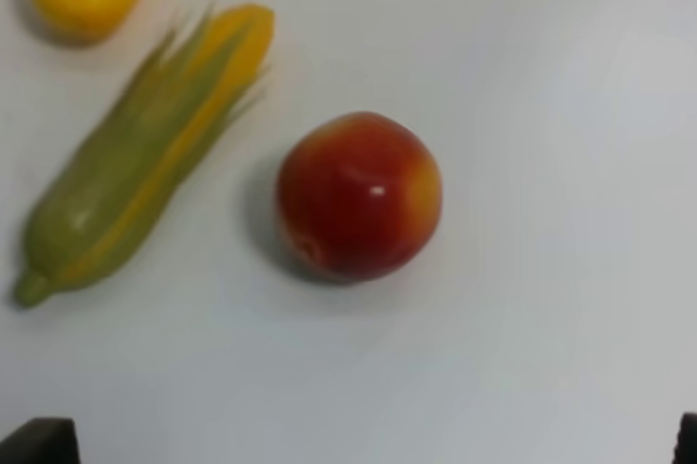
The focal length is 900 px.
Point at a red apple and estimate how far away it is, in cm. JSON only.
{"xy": [360, 196], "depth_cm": 39.0}
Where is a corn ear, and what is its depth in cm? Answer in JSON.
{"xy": [142, 155], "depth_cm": 42.5}
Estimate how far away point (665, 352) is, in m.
0.451
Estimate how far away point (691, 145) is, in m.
0.513
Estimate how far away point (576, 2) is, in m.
0.555
